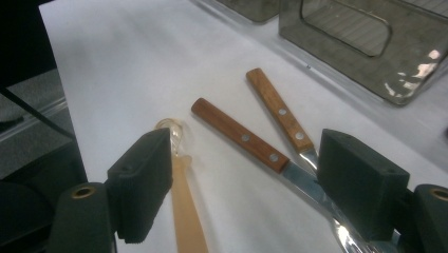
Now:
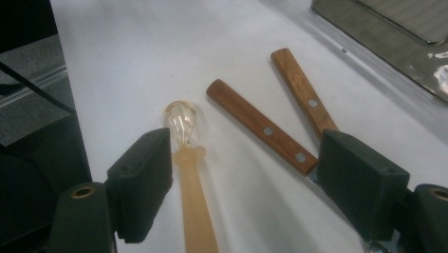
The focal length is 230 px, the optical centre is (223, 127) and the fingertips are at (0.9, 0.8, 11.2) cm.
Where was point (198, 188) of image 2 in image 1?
[186, 192]
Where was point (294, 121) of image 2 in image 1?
[267, 128]
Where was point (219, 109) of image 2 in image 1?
[202, 123]
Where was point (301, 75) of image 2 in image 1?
[272, 89]
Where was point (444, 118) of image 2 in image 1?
[394, 117]
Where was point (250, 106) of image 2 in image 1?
[230, 119]
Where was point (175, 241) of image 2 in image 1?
[167, 242]
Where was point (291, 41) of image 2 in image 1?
[263, 62]
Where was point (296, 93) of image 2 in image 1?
[268, 104]
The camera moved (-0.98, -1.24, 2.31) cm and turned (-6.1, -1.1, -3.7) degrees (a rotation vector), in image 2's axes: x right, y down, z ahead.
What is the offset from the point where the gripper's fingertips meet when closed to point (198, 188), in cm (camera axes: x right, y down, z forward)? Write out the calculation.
Match in image 1: (186, 192)
Lens distortion: small
Without the rotation = (186, 192) rotated by (6.1, 1.1, 3.7) degrees = (188, 164)
Parallax in y = 164 − 188 = -24 px
Pixels from centre = 164 − 127 = 37 px
Depth = (focal length × move down − pixels from centre × move ahead) / parallax = (230 × (-1.24) − 37 × 2.31) / (-24) = (-285.2 − 85.47) / (-24) = -370.67 / (-24) = 15.4 cm
Right of the camera = (x − centre x) × depth / focal length = (198 − 223) × 15.4 / 230 = -1.7 cm
Down from the camera = (y − centre y) × depth / focal length = (188 − 127) × 15.4 / 230 = 4.1 cm
Offset = (right, down, depth) − fingertips = (-1.7, 4.1, 15.4) − (0.9, 0.8, 11.2) = (-2.6, 3.3, 4.2) cm
Between the fingers? no
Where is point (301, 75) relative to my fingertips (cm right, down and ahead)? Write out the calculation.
Match in image 1: (272, 89)
Lens distortion: small
Without the rotation = (272, 89) rotated by (6.1, 1.1, 3.7) degrees = (281, 67)
Parallax in x = 281 − 301 = -20 px
Pixels from centre = 281 − 223 = 58 px
Depth = (focal length × move right − pixels from centre × move ahead) / parallax = (230 × (-0.98) − 58 × 2.31) / (-20) = (-225.4 − 133.98) / (-20) = -359.38 / (-20) = 18.0 cm
Right of the camera = (x − centre x) × depth / focal length = (301 − 223) × 18.0 / 230 = 6.1 cm
Down from the camera = (y − centre y) × depth / focal length = (75 − 127) × 18.0 / 230 = -4.1 cm
Offset = (right, down, depth) − fingertips = (6.1, -4.1, 18.0) − (0.9, 0.8, 11.2) = (5.2, -4.9, 6.8) cm
Between the fingers? no
